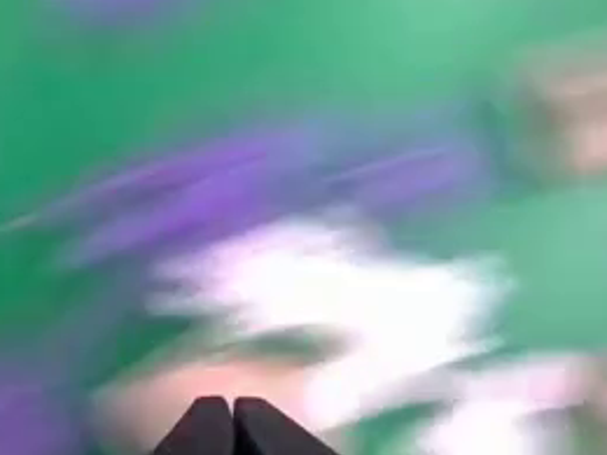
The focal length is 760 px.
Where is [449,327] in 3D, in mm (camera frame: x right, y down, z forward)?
(29, 21, 165)

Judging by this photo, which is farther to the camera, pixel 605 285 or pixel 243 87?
pixel 605 285

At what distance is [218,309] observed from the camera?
0.441 ft

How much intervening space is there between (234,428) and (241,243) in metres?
0.053

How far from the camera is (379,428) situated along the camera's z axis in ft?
0.488

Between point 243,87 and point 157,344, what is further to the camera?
point 243,87

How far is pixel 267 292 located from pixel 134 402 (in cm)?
3.3

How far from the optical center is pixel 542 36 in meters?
0.202

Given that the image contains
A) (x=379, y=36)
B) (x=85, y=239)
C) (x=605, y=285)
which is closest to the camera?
(x=85, y=239)

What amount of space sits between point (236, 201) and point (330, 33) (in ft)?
0.146

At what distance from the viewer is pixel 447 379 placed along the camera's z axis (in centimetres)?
16.1

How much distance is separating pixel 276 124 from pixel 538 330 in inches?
3.05

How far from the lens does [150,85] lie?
0.137 meters

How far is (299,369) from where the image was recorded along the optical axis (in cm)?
14.1

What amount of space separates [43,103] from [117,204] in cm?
2.1

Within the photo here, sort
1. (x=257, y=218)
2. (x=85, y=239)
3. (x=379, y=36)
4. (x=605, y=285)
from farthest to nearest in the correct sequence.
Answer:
(x=605, y=285) → (x=379, y=36) → (x=257, y=218) → (x=85, y=239)

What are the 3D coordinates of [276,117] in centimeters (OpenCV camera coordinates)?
(-0.6, -2.1, 15.1)

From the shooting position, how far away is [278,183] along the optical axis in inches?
5.84

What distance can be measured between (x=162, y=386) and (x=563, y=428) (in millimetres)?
99

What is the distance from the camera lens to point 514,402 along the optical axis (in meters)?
0.171

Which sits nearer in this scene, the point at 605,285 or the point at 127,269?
the point at 127,269

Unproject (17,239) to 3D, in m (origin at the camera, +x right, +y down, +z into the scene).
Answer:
(-0.046, 0.002, 0.117)

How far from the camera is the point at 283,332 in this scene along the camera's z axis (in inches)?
5.56
